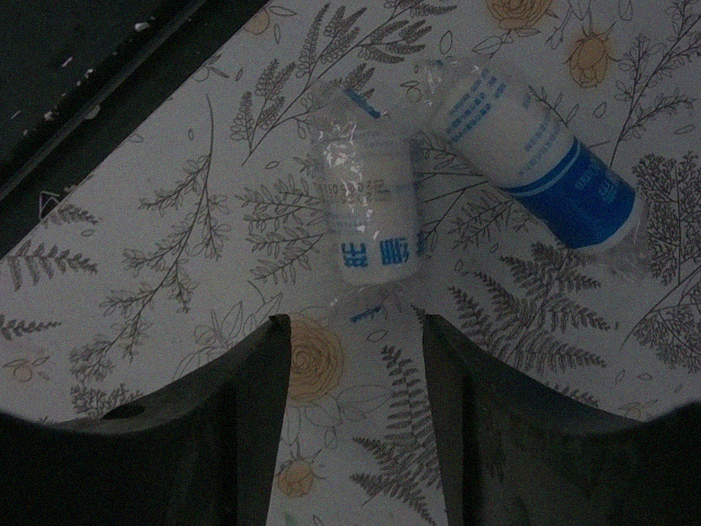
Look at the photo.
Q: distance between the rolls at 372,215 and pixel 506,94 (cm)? about 6.1 cm
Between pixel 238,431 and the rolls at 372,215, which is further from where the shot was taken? the rolls at 372,215
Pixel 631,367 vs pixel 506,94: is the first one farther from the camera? yes
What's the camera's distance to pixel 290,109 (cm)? about 18.9 cm
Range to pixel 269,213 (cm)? about 19.5 cm
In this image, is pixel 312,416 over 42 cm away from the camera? no
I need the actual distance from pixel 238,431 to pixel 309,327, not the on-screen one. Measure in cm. about 11.8 cm
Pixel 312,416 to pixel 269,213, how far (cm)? about 9.2 cm
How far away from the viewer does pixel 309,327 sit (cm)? about 20.4 cm
